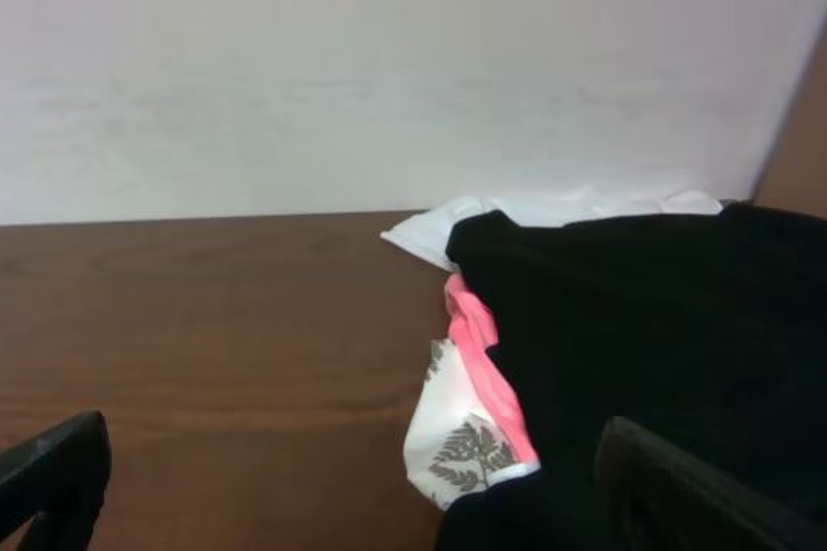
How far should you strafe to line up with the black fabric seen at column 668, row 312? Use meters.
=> 0.217 m right, approximately.
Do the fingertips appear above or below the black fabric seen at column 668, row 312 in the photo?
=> In the photo, the fingertips are below the black fabric seen at column 668, row 312.
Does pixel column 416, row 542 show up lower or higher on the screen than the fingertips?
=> In the frame, pixel column 416, row 542 appears lower than the fingertips.
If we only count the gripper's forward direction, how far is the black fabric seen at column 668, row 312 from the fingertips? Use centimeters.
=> Still 22.9 cm.
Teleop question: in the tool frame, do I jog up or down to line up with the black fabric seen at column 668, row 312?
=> Go down.
